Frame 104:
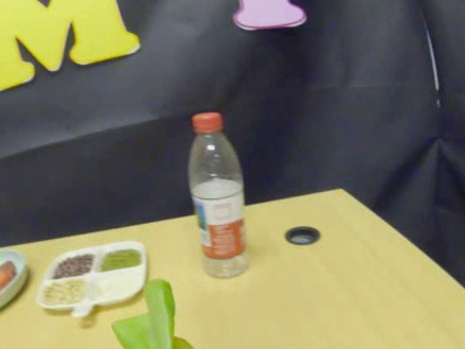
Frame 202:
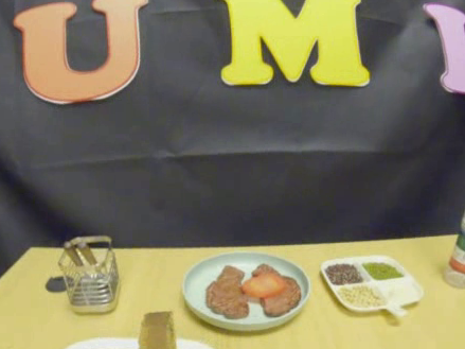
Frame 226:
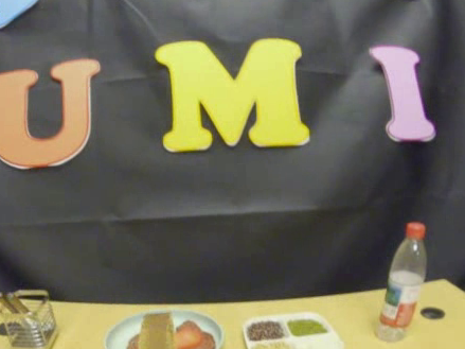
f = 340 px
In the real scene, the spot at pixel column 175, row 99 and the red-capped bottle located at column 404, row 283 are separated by 665 mm, point to point.
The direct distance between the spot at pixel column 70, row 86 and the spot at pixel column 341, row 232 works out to 812 mm.
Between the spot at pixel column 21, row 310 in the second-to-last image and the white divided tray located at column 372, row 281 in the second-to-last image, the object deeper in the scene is the white divided tray located at column 372, row 281 in the second-to-last image.
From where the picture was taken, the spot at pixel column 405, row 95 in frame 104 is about 788 mm away.
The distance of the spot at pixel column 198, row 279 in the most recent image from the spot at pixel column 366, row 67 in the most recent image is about 785 mm.
